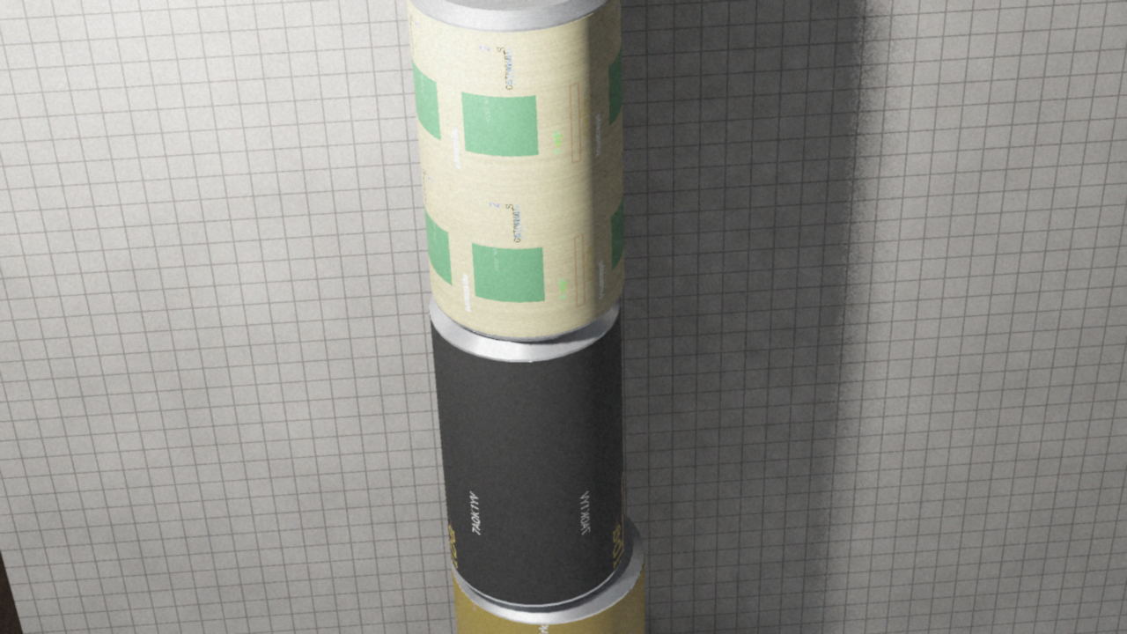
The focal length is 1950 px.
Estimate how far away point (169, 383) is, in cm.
77.1
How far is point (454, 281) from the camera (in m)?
0.64
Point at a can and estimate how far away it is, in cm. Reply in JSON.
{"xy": [532, 459], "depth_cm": 67.1}
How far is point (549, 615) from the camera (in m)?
0.72
